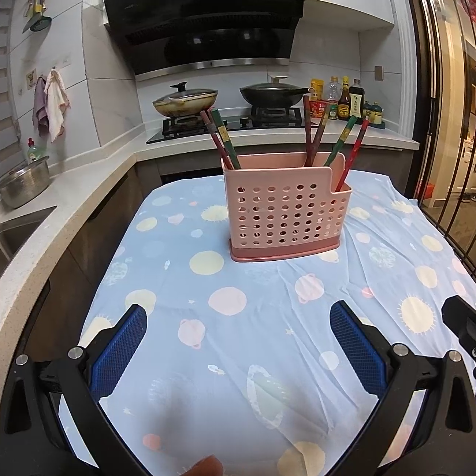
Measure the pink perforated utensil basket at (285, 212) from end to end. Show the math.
Physical size: about 15.9 cm
Edge pixels: (285, 152), (294, 257)
Size in pixels = sqrt((294 - 285)^2 + (257 - 152)^2) = 105 px
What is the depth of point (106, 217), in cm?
57.1
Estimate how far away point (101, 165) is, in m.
0.687
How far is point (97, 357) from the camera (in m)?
0.064
